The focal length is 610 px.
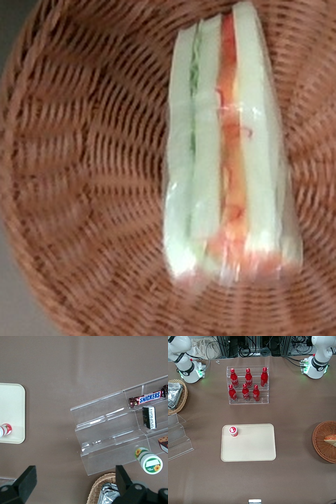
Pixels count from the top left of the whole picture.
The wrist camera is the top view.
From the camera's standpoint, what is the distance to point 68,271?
38.4 cm

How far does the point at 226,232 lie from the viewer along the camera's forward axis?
0.256 m

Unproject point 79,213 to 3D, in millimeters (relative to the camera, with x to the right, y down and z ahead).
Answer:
(-55, 30, 396)

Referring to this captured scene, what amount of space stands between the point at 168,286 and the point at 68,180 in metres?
0.092

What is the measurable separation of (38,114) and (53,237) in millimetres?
75

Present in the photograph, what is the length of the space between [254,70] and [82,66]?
114 millimetres

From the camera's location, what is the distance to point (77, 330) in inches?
14.65

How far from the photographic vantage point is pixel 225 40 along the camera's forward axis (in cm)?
31.5

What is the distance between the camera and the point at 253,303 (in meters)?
0.382

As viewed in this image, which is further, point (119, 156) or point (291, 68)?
point (119, 156)

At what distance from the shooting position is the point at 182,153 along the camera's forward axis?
287 millimetres

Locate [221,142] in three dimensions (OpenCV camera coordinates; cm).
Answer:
(2.5, -1.1, 28.0)

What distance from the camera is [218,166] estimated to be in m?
0.274

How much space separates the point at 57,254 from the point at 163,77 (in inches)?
4.95

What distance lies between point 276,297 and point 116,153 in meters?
0.135

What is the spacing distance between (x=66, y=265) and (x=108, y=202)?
1.86 inches

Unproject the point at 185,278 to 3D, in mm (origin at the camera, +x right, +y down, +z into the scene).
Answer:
(8, 48, 261)

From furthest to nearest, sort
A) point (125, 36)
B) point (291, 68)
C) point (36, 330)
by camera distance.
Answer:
point (36, 330) → point (125, 36) → point (291, 68)

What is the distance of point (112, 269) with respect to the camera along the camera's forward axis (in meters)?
0.402

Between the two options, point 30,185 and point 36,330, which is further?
point 36,330

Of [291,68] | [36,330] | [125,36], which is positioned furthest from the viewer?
[36,330]

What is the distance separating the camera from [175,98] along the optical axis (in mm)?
312
